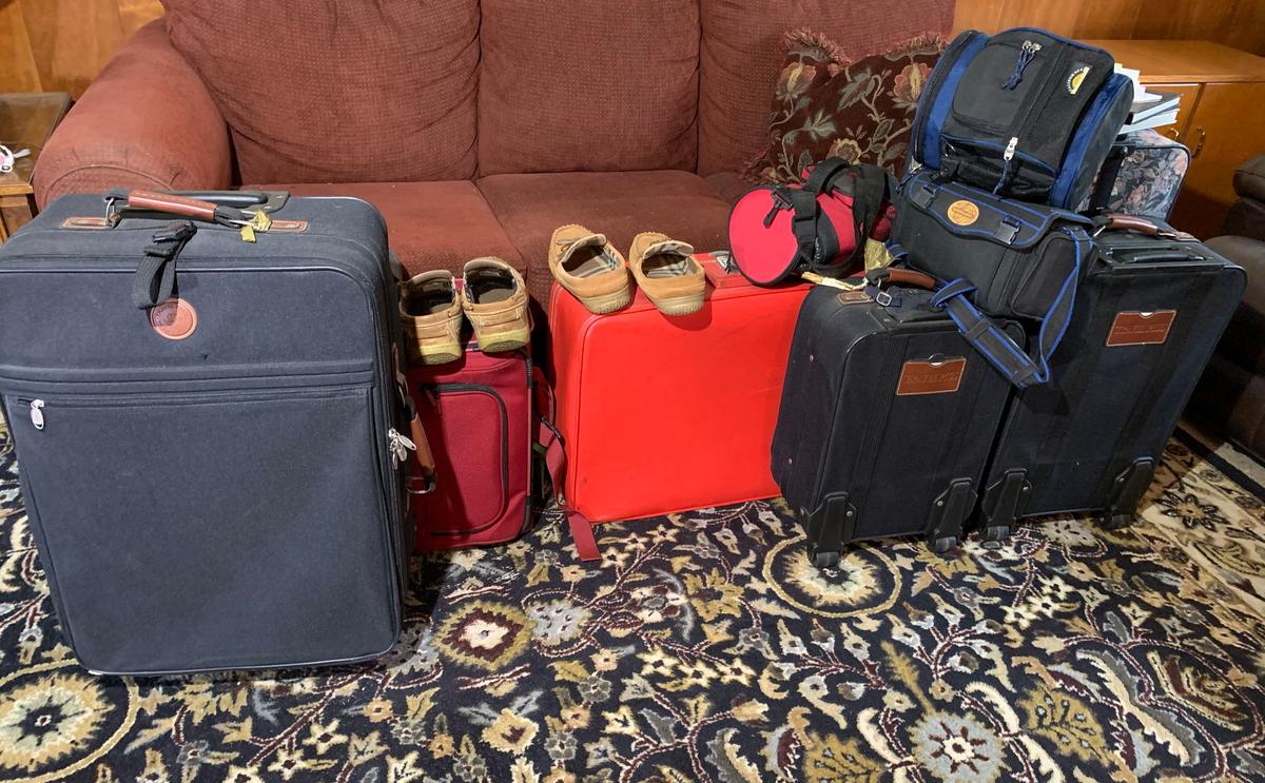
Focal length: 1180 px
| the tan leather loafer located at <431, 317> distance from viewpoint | 2.1 metres |
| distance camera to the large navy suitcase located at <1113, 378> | 2.3 metres |
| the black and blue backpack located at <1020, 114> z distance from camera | 2.1 metres |
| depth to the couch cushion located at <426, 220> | 2.5 metres |
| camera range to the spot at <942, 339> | 2.1 metres |
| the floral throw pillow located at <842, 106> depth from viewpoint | 2.6 metres |
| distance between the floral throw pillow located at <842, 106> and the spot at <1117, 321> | 0.8 metres |
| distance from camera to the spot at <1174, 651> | 2.2 metres |
